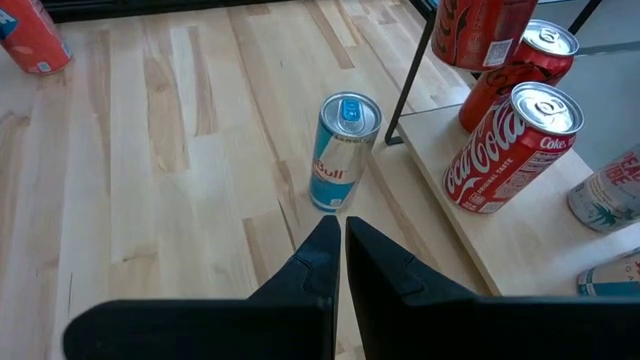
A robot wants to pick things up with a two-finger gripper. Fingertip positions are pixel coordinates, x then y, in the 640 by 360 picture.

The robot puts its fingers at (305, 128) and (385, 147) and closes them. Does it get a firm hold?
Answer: Yes

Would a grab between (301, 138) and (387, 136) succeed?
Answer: Yes

